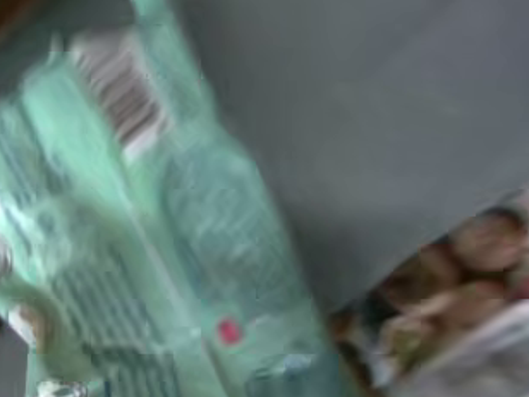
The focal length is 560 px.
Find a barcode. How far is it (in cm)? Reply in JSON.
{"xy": [107, 61], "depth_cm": 13.2}
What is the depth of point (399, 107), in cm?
13.3
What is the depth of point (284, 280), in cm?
14.3
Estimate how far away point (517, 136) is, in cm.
13.1
